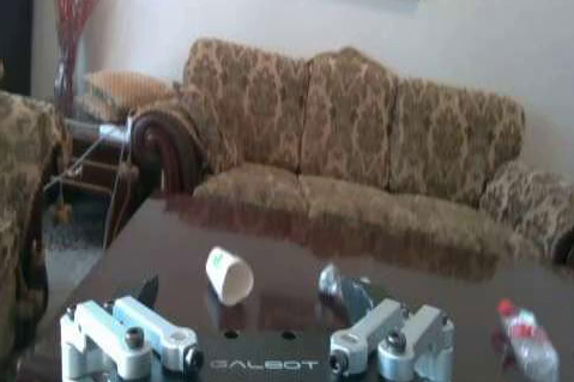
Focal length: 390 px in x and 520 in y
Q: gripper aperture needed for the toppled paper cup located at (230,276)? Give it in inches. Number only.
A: 3.2
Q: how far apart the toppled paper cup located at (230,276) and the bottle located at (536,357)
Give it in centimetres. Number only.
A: 61.0
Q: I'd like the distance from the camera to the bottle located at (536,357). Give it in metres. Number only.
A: 0.757
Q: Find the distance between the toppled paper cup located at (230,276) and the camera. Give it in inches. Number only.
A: 32.1
